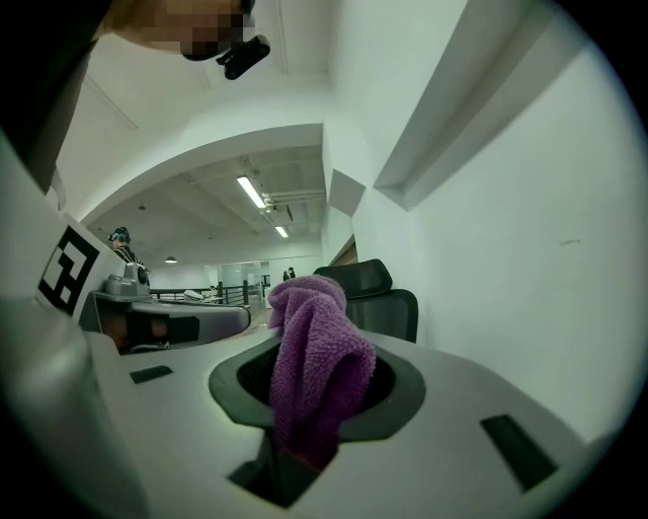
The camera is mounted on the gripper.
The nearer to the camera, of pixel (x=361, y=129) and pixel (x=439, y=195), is pixel (x=439, y=195).
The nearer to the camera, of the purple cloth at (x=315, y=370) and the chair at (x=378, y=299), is the purple cloth.
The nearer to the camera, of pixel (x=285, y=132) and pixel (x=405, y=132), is pixel (x=405, y=132).
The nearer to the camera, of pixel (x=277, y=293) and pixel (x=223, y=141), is pixel (x=277, y=293).
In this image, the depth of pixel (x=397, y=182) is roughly 711 mm.
